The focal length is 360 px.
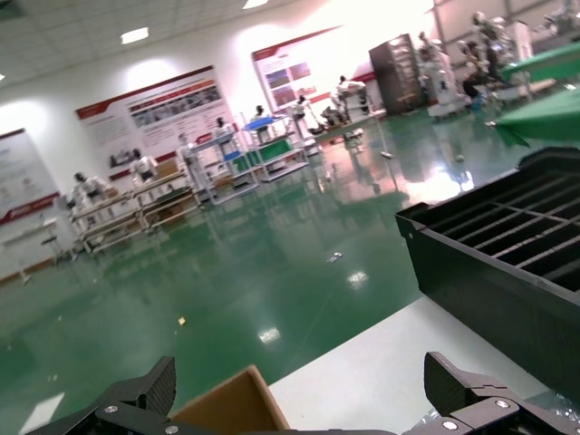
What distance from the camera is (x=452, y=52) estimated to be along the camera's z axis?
627.9 centimetres

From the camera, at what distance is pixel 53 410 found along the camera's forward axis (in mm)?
2242

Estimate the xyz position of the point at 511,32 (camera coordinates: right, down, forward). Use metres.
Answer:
(3.183, -2.609, 4.996)

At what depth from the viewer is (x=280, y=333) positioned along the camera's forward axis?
2205 mm

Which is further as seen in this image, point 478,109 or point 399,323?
point 478,109

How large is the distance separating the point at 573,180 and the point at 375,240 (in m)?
2.33

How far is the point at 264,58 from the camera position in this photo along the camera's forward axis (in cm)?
666.8

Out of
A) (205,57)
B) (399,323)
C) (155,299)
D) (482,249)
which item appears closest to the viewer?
(482,249)

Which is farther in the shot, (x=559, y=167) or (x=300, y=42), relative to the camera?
(x=300, y=42)

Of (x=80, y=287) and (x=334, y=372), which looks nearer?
(x=334, y=372)

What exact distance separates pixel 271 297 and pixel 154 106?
4970 millimetres

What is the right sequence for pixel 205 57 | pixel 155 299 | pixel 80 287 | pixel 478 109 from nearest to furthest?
pixel 155 299, pixel 80 287, pixel 478 109, pixel 205 57

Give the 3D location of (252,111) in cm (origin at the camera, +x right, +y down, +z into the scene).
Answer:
(-66.6, -196.7, 673.6)

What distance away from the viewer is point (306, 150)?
6.63 meters

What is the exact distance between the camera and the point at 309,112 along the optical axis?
20.722 feet

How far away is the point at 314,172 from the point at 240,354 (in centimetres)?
401.2

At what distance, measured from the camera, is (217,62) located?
6479 millimetres

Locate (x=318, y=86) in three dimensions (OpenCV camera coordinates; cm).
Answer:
(60.8, -254.0, 698.1)

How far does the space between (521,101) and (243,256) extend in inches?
172.31

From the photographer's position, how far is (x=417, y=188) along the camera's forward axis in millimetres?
3514

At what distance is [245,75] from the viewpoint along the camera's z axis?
6.63m

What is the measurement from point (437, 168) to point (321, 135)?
5.041ft

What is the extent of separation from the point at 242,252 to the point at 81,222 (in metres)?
3.63
